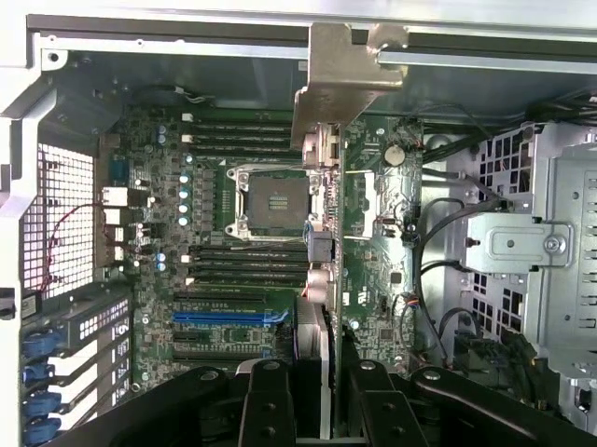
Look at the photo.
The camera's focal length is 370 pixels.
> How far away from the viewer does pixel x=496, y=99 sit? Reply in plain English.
It's 11.5 in away.
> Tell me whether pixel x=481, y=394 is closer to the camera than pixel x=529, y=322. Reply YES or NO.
YES
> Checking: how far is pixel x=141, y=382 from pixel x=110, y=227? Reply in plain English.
Roughly 6.3 in in a straight line.
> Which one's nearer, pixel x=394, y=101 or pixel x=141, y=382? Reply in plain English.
I'd say pixel x=394, y=101.
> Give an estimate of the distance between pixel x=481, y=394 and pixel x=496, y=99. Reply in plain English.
My estimate is 10.8 in.
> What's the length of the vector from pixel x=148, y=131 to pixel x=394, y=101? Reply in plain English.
Around 9.2 in.
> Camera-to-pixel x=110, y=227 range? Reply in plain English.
Roughly 13.4 in.
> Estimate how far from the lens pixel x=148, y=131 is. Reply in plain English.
That's 14.1 in.
